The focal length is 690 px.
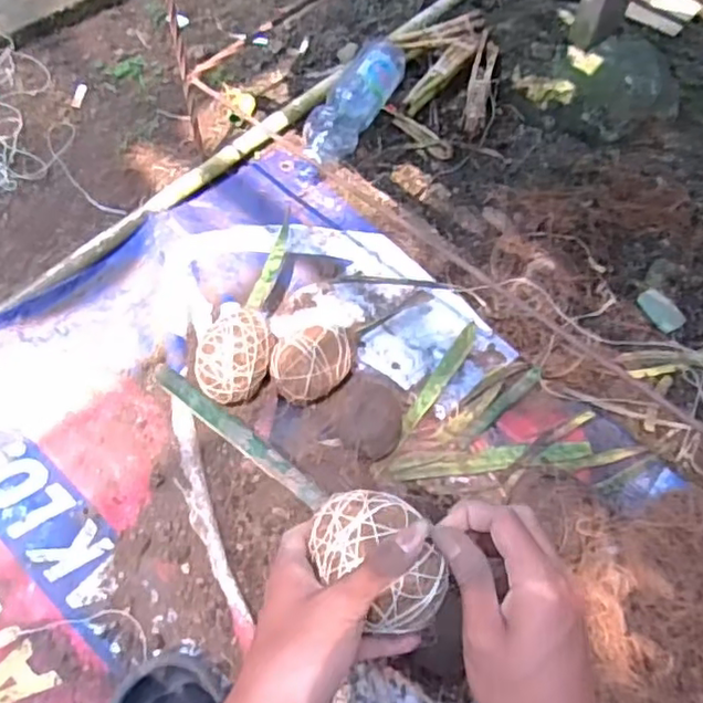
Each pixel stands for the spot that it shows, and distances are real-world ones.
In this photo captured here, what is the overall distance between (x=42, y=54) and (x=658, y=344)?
900 millimetres

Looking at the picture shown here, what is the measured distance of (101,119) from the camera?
924 mm

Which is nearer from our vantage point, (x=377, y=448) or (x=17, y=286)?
(x=377, y=448)

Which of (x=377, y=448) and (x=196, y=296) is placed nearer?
(x=377, y=448)

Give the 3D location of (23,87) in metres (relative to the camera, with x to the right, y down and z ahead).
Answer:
(-0.447, -0.360, 0.940)

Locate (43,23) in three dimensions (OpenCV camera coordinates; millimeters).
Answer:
(-436, -464, 975)

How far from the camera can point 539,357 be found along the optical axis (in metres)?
0.749

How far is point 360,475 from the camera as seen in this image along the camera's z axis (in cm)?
62.5

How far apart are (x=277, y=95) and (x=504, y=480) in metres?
0.624

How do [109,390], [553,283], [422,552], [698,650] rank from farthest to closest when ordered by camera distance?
[553,283]
[109,390]
[698,650]
[422,552]

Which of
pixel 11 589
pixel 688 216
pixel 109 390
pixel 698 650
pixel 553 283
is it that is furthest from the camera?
pixel 688 216

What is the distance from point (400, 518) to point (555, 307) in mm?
472

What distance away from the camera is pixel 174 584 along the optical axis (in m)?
0.615

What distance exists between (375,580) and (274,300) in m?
0.482

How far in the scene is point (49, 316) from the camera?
2.442ft

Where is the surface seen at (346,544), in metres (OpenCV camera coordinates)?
(-0.003, 0.104, 0.373)

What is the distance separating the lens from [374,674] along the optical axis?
0.597m

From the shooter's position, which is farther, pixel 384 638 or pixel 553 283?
pixel 553 283

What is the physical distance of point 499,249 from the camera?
832mm

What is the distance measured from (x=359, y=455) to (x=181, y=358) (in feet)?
0.739

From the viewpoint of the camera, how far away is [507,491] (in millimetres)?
677

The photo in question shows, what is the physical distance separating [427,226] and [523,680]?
2.022 feet

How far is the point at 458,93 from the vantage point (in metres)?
0.961
